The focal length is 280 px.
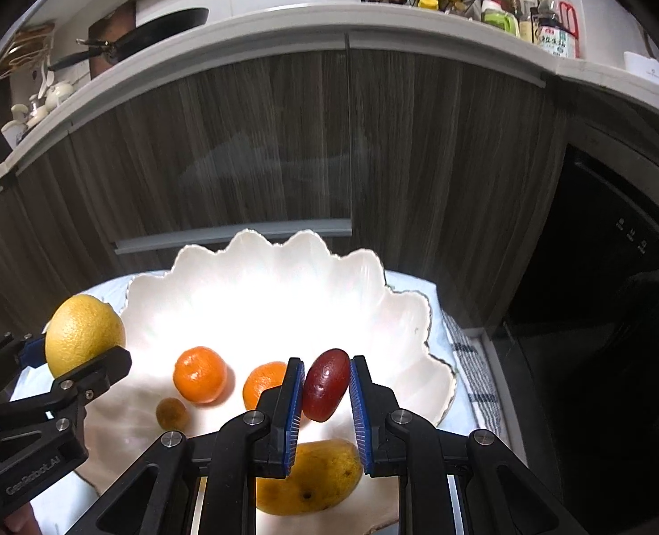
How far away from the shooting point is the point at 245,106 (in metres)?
0.377

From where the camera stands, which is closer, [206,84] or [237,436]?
[237,436]

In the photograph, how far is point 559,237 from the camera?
0.391 m

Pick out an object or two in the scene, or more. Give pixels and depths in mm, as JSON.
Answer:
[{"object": "small dark red fruit", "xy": [325, 383], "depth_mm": 105}]

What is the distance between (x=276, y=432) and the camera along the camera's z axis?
0.067m

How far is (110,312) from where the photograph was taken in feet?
0.393

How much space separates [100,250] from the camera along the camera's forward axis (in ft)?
1.788

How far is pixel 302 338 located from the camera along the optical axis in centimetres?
23.9

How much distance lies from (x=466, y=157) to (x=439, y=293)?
0.334 meters

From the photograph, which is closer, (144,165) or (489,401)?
(489,401)

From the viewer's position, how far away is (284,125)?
1.313ft

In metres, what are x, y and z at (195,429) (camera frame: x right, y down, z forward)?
(-0.106, 0.125, 0.170)

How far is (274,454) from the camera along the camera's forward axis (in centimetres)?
5.9

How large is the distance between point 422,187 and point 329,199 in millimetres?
168

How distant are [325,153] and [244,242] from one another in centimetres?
24.9

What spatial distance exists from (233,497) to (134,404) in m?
0.208

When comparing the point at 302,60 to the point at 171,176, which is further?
the point at 171,176

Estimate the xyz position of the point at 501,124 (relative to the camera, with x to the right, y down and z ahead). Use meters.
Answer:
(0.299, -0.259, 0.368)
